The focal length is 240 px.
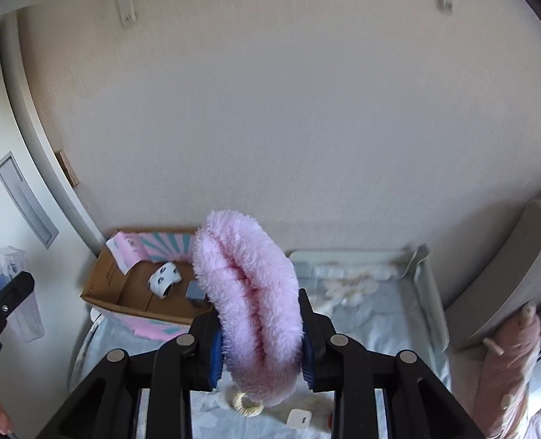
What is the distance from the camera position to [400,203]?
13.34 inches

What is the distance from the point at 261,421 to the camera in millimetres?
243

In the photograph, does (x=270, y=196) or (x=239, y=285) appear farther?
(x=270, y=196)

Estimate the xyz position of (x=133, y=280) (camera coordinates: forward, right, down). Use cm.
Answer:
(42.2, -29.0, 12.7)

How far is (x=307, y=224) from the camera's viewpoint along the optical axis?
1.285ft

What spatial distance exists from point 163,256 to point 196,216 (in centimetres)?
14.9

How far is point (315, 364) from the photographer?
6.8 centimetres

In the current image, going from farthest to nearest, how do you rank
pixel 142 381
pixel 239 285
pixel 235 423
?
1. pixel 235 423
2. pixel 239 285
3. pixel 142 381

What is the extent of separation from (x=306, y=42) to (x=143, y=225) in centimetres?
39.8

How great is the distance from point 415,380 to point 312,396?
30.8cm

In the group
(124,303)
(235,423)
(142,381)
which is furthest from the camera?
(124,303)

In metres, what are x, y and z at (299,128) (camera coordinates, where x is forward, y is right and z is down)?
(0.284, 0.038, -0.117)

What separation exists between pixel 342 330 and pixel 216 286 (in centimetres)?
32.6

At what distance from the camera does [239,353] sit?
86 mm

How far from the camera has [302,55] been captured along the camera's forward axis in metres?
0.214

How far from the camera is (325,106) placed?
10.40 inches

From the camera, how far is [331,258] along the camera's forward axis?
43.3 centimetres

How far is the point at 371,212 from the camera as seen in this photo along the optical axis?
0.359m

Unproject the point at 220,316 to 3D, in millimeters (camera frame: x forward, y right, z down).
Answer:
(92, -21, 41)

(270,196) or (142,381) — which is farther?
(270,196)

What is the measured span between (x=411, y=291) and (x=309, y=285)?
203mm

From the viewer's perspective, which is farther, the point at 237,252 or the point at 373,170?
the point at 373,170

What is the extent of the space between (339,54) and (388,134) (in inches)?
4.97
